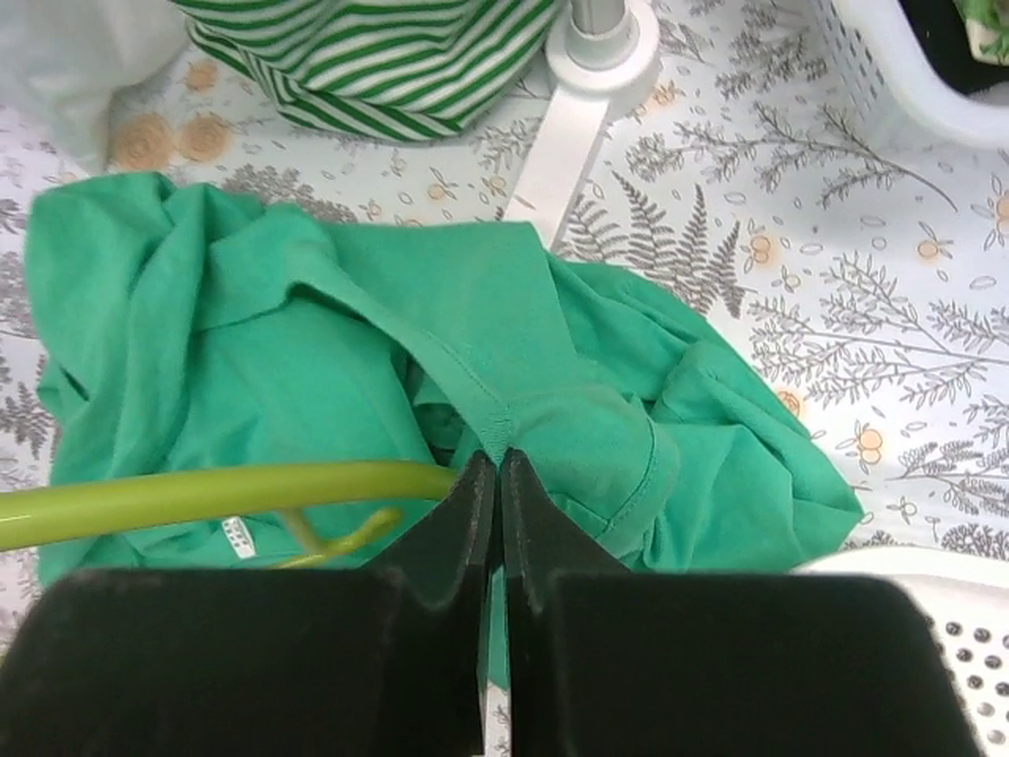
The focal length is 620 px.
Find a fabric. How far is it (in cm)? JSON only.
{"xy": [223, 330], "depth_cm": 29.4}
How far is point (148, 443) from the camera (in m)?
0.271
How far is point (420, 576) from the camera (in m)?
0.076
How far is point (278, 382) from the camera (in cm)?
27.8
